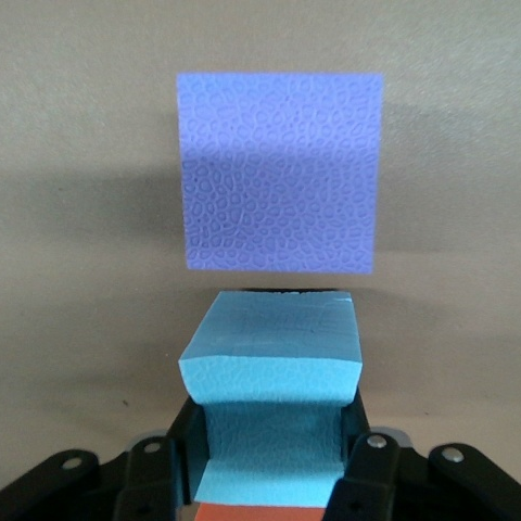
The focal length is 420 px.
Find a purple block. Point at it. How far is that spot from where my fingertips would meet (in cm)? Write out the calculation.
Where the fingertips would meet: at (276, 415), depth ~ 16.4 cm
Purple block: at (281, 147), depth ~ 11.8 cm
Forward = object depth - fingertip depth = 11.8 - 16.4 = -4.6 cm
Right of the fingertips ~ 0.4 cm
Down from the fingertips ~ -9.2 cm
Distance = sqrt(forward**2 + right**2 + down**2) = sqrt((-4.6)**2 + 0.4**2 + (-9.2)**2) = 10.3 cm
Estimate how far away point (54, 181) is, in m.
0.18
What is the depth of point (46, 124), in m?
0.18
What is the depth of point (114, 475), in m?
0.11
